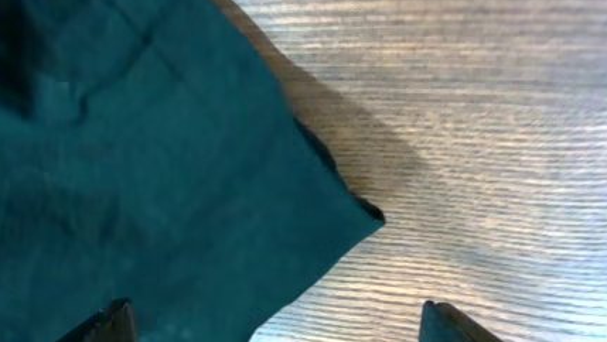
> Which is closest to the camera between the spot at pixel (x=491, y=163) and the fabric near (x=53, y=113)?
The spot at pixel (x=491, y=163).
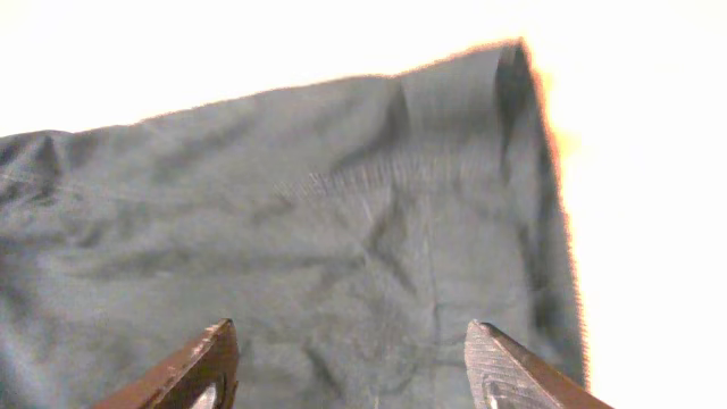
> Which is closest to the camera between the spot at pixel (x=429, y=380) and the fabric near (x=285, y=205)?
The spot at pixel (x=429, y=380).
